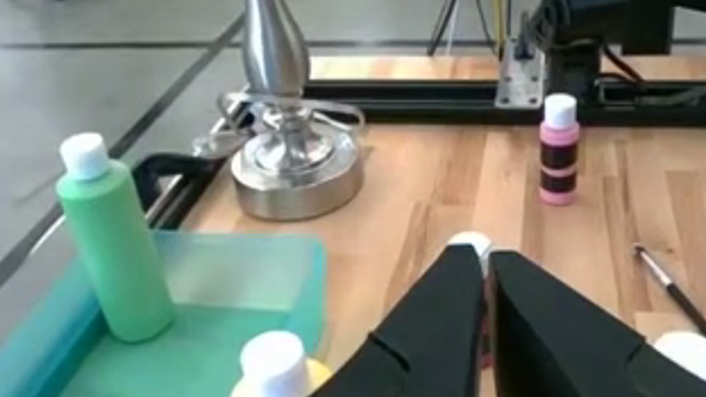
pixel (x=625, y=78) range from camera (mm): 655
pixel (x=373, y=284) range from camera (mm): 513
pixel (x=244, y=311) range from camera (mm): 513
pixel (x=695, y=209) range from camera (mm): 515
